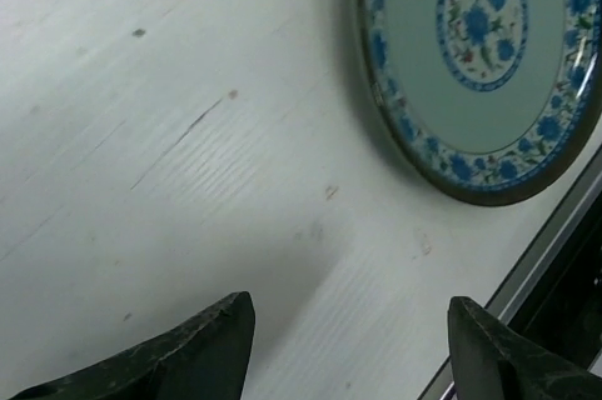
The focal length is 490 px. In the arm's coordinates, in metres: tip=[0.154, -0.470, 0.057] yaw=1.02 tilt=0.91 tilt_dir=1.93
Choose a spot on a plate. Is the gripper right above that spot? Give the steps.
Plate: at (491, 45)
Where the gripper would land: (292, 281)
Gap right in the picture ≈ 0.091 m
Gap up in the picture ≈ 0.089 m
Picture right, in the arm's axes = (cos(yaw), sin(yaw)) = (cos(1.02), sin(1.02)) = (0.523, 0.852)
Picture up, in the arm's axes = (-sin(yaw), cos(yaw)) = (-0.852, 0.523)
Move = gap right × picture right + gap up × picture up = 0.091 × (0.523, 0.852) + 0.089 × (-0.852, 0.523) = (-0.028, 0.124) m
Target = tip + move = (0.154, -0.470) + (-0.028, 0.124) = (0.126, -0.346) m
Distance to move = √((-0.028)² + 0.124²) = 0.127 m
Lined up (within 0.02 m)? 0.127 ≥ 0.02, so no
